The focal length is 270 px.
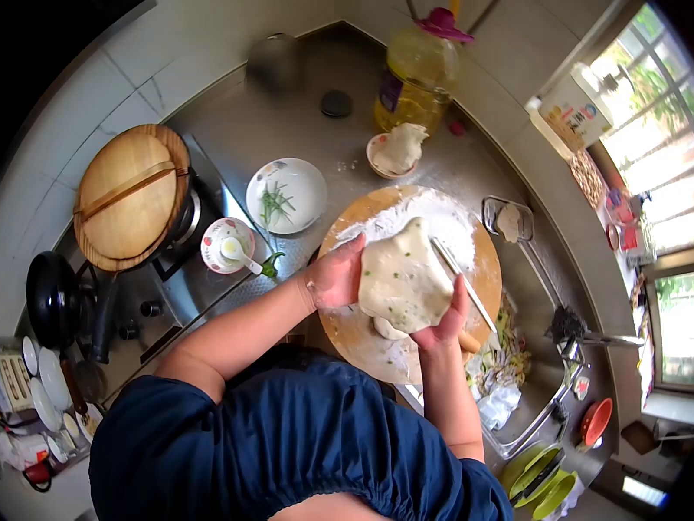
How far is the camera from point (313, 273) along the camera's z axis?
35.4cm

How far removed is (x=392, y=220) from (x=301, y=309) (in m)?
0.260

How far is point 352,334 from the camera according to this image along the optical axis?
479 millimetres

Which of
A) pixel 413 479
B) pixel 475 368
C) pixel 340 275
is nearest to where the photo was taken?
pixel 413 479

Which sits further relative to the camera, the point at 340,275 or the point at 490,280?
the point at 490,280

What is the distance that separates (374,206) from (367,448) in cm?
42.4

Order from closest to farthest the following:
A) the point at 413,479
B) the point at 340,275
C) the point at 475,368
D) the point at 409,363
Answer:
the point at 413,479 → the point at 340,275 → the point at 409,363 → the point at 475,368

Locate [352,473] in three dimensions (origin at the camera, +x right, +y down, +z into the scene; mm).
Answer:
(9, 178, 171)

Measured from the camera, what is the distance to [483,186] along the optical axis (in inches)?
23.97

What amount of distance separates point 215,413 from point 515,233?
704 mm

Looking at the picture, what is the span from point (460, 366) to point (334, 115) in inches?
24.56

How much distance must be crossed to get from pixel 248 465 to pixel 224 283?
46.4cm

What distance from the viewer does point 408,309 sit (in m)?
0.355

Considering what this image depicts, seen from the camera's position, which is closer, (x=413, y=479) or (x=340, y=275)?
(x=413, y=479)

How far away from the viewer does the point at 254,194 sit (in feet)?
1.780

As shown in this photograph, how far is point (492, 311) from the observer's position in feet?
1.663

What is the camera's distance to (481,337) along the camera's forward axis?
1.639ft

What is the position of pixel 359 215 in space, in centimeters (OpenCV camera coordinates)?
(2.4, -8.7, 51.8)

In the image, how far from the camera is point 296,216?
55.8 cm

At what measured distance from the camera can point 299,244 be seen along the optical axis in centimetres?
58.0

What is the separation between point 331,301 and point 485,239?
1.226ft

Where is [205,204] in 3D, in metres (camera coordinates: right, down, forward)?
(-0.331, -0.135, 0.560)
